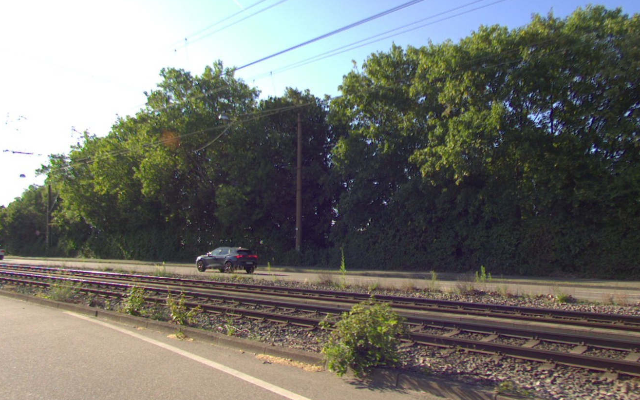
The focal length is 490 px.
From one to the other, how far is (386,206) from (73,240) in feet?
158

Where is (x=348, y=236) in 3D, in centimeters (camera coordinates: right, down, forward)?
(211, 254, 3462)

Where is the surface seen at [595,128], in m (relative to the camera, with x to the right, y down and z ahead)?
(17.28, -4.35, 30.15)

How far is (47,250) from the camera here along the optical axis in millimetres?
69896

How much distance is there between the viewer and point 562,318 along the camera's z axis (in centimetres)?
986

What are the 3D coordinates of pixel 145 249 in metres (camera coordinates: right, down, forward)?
(-18.46, 5.13, 52.01)

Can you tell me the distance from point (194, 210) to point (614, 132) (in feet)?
110

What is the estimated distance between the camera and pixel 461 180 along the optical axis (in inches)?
1243

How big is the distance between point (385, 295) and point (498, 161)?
19481mm

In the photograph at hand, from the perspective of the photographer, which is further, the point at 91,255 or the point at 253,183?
the point at 91,255

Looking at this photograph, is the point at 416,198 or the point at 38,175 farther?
the point at 38,175

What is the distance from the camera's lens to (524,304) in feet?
37.9

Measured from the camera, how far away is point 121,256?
5584cm

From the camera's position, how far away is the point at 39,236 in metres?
69.1

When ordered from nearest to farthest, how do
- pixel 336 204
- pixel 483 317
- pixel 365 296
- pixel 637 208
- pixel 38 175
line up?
pixel 483 317, pixel 365 296, pixel 637 208, pixel 336 204, pixel 38 175

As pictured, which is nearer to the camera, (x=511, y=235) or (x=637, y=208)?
(x=637, y=208)

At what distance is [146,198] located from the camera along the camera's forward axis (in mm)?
46014

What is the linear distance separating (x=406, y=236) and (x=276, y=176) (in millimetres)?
13301

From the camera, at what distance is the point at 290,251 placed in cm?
3892

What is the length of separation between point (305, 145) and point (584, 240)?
23.7 metres

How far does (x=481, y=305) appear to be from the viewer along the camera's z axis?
11117 millimetres

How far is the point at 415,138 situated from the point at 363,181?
15.2 feet

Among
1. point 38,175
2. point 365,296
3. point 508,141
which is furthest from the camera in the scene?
point 38,175
